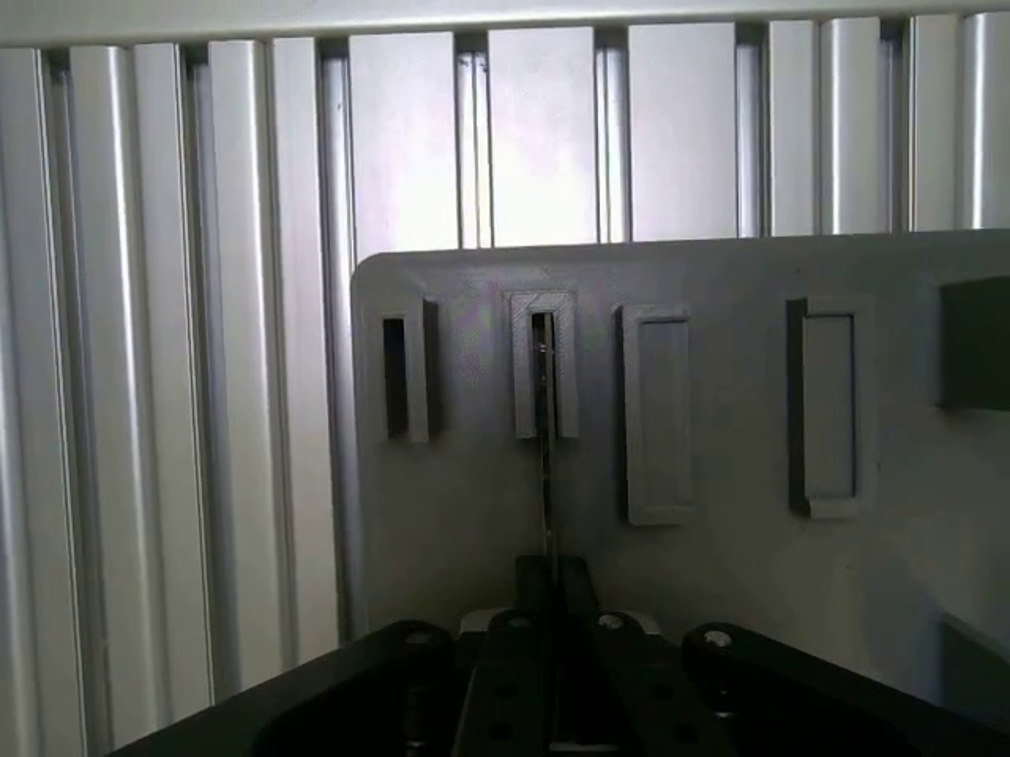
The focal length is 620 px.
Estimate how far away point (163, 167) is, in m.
0.179
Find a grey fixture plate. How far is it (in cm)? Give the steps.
Position in the image: (857, 579)
Edge pixels: (677, 243), (677, 634)
Apparent span = 634 − 243 = 391 px
Actual span ≈ 10.9 cm
Depth = focal length × actual span ÷ apparent span = 620 × 10.9 ÷ 391 = 17.3 cm
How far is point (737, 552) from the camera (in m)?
0.171
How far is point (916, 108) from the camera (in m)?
0.175
